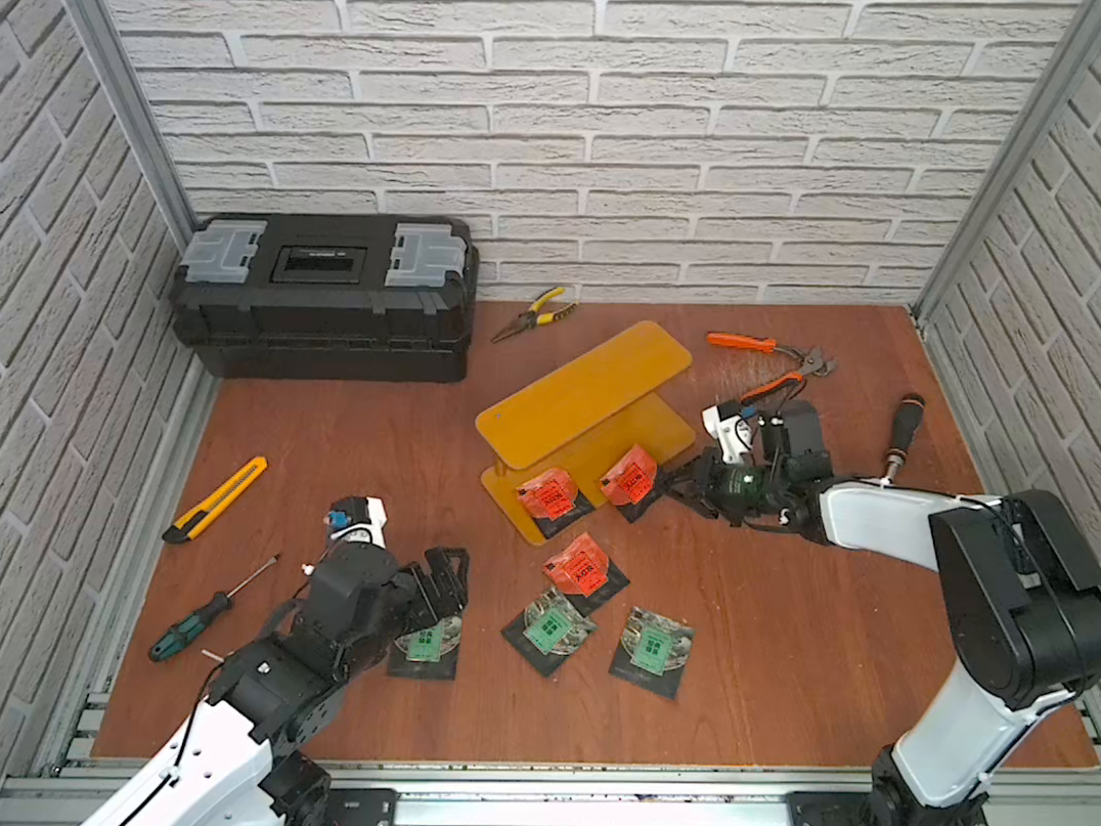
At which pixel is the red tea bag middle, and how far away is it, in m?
(581, 572), 0.933 m
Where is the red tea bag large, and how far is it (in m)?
(549, 497), 0.988 m
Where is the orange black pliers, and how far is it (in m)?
(813, 362), 1.148 m
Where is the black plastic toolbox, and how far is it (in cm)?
(256, 299), 100.0 cm
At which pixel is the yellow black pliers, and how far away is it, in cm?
(534, 316), 120.4 cm
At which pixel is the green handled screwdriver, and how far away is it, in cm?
(184, 627), 86.5 cm
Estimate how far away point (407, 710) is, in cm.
83.5
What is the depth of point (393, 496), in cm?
100.3
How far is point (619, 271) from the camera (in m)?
1.222
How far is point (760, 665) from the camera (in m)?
0.870
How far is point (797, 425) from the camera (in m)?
0.780
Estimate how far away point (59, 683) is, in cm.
87.2
